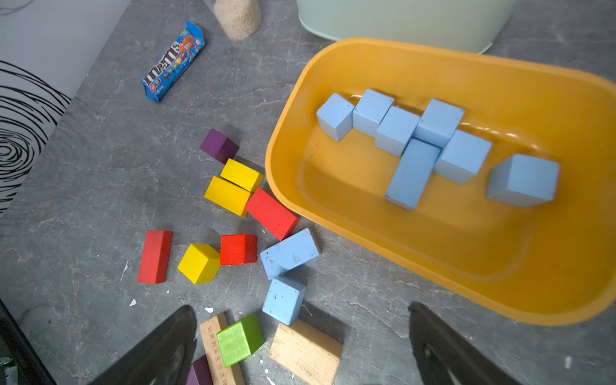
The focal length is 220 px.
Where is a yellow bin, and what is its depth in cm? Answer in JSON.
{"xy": [433, 53], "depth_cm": 17.8}
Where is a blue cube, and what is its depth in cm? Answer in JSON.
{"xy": [283, 300], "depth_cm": 20.1}
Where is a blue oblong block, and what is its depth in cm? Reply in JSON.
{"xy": [289, 253], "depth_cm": 22.4}
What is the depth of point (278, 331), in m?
0.196
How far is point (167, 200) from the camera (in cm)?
30.2
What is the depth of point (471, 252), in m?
0.192
